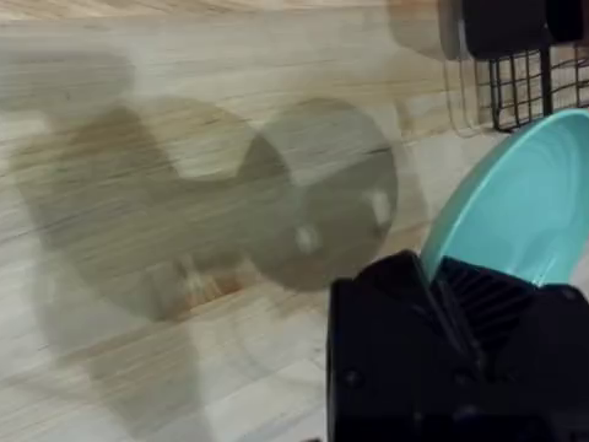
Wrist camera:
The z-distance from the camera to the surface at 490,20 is 41.6 centimeters.
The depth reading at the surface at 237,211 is 39.2 centimeters.
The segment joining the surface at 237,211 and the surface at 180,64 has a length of 12.6 centimeters.
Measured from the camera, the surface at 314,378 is 45.7 centimeters away.
